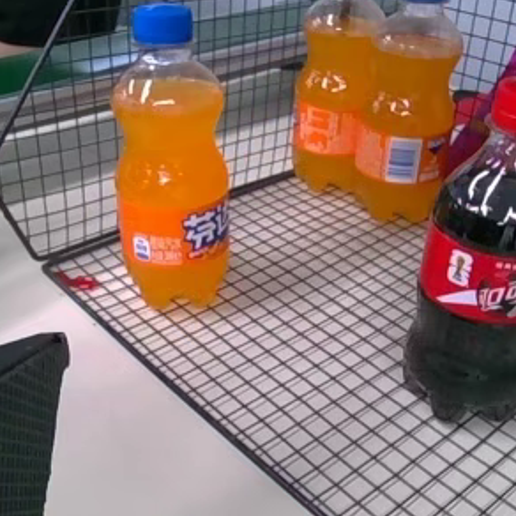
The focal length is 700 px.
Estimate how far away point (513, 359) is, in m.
0.31
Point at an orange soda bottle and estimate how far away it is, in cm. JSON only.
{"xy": [410, 113], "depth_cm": 44.5}
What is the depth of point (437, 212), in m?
0.30
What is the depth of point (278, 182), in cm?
54.9
